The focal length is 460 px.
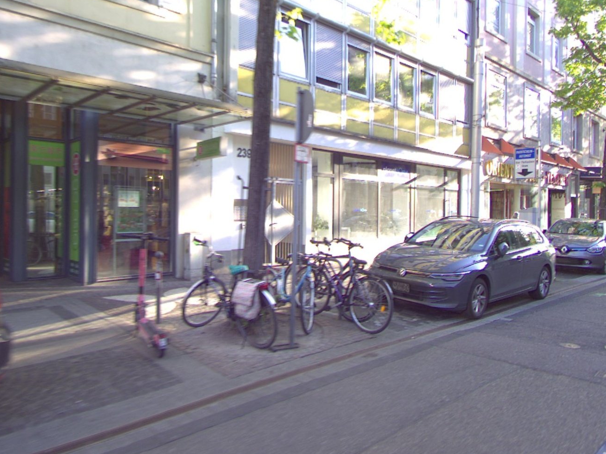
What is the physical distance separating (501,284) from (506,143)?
14612mm

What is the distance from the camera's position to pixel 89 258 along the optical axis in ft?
26.3

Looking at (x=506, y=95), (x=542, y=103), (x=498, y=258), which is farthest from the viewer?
(x=542, y=103)

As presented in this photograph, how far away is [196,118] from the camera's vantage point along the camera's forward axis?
372 inches

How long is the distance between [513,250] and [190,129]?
6439 mm

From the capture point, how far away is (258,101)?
18.4ft

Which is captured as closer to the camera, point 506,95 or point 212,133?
point 212,133

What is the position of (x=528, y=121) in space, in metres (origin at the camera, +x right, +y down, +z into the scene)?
(10.43, -4.76, 22.70)

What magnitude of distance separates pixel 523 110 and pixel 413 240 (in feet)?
55.3

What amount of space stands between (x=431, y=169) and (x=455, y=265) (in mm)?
13379

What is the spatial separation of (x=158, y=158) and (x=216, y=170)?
1393mm

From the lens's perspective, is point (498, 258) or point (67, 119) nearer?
point (498, 258)

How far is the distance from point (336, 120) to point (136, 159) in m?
6.09

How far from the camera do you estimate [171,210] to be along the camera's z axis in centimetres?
917

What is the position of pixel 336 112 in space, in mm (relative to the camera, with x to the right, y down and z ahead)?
(897, -3045, 12778)

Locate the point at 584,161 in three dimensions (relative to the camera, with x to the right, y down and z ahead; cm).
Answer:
(1536, -350, 2717)

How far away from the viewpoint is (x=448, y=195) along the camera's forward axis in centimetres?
1774

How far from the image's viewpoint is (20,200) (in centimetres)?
786

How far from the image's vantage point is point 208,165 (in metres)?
9.77

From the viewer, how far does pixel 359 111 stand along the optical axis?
13576 mm

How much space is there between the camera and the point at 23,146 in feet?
25.9

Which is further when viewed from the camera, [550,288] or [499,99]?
[499,99]

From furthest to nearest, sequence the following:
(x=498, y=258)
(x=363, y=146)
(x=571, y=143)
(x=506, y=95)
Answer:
(x=571, y=143) → (x=506, y=95) → (x=363, y=146) → (x=498, y=258)
